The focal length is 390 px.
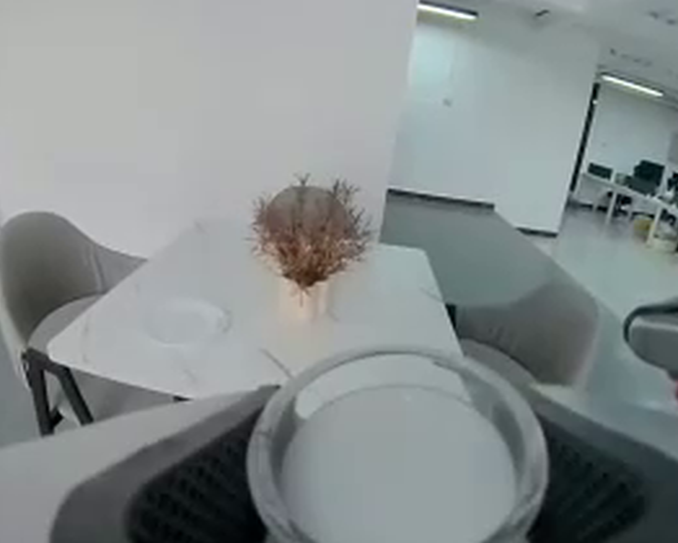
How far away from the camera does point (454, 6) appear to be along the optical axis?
326.2 centimetres

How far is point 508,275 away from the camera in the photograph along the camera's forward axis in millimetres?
3084

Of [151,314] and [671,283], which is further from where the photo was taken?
[671,283]

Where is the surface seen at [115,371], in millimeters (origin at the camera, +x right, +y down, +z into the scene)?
(-340, 160, 574)

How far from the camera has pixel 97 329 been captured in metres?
0.648

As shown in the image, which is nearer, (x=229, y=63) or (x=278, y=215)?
(x=278, y=215)

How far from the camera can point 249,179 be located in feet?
6.297

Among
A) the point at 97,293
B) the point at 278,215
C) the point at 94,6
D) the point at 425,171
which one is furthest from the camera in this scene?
the point at 425,171

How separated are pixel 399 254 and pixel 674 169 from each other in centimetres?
626.0

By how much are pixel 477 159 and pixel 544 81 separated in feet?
3.940

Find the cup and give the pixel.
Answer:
(394, 495)

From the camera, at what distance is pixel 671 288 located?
314.9cm

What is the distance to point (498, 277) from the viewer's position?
3015 millimetres

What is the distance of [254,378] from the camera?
613 millimetres

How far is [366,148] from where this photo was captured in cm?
181.8

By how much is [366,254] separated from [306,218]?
1.449 ft

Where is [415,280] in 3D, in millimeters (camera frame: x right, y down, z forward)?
(191, 26, 979)

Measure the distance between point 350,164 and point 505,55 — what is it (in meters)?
3.070
